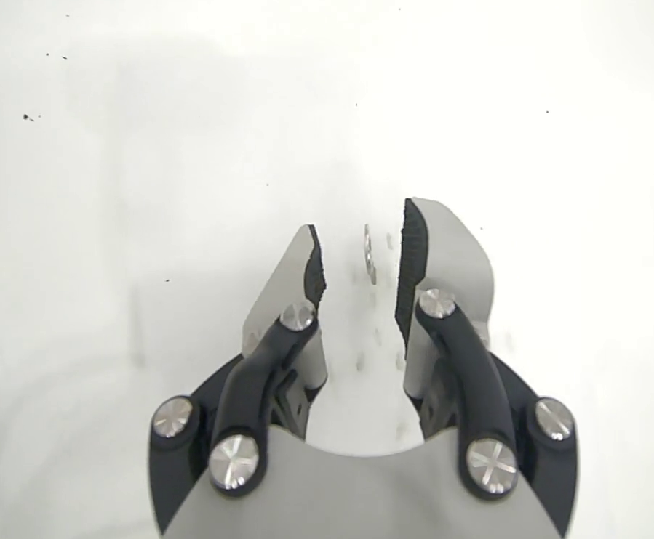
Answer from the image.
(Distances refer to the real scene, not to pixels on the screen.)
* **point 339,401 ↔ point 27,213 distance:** 14.8 cm
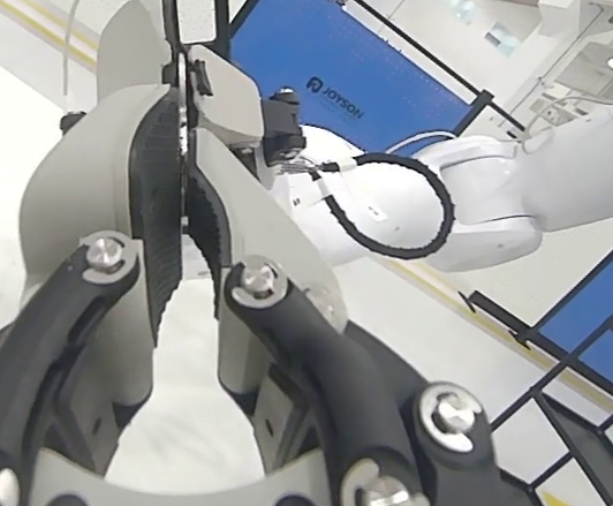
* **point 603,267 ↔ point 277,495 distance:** 437.7 cm
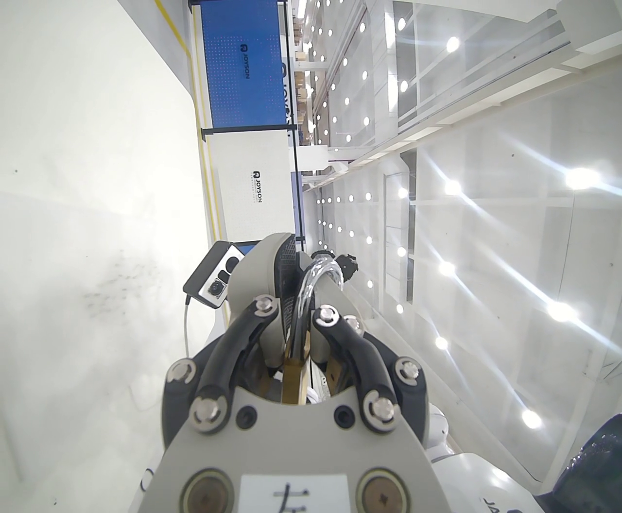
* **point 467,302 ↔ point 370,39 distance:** 533.7 cm
